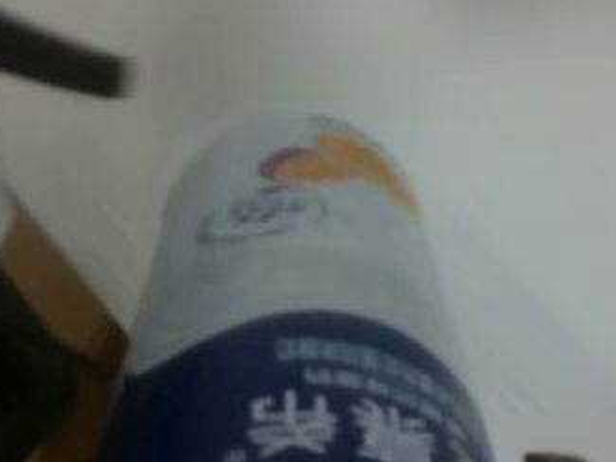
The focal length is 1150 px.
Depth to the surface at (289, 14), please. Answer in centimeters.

50.2 cm

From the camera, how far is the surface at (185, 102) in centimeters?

53.1 cm

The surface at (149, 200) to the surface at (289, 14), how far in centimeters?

10.8 cm

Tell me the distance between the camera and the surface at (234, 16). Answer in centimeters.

52.0 cm

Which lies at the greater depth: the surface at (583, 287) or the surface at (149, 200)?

the surface at (149, 200)

